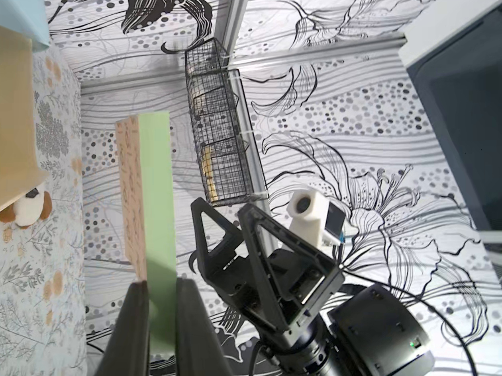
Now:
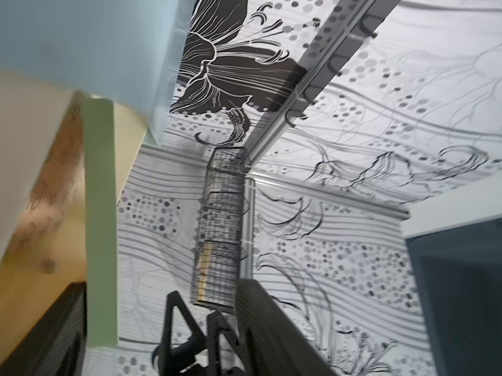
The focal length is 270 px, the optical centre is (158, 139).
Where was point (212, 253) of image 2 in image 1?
[213, 156]
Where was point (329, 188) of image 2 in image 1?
[317, 45]
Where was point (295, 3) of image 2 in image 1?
out of view
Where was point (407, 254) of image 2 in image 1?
[410, 80]
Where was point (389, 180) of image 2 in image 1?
[377, 9]
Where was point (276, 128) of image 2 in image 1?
[238, 0]
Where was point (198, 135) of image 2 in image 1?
[164, 45]
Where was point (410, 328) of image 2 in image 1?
[423, 147]
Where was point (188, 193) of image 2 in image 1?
[176, 110]
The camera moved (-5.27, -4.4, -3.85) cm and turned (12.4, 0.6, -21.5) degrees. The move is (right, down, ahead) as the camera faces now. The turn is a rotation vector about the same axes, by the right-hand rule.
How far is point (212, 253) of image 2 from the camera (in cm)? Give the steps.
Match in image 1: (213, 156)
Lens distortion: small, but non-square pixels can throw off triangulation
Estimated depth ≈ 65.5 cm
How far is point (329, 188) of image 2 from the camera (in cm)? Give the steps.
Match in image 1: (317, 45)
Lens distortion: small, but non-square pixels can throw off triangulation
Estimated depth ≈ 84.0 cm
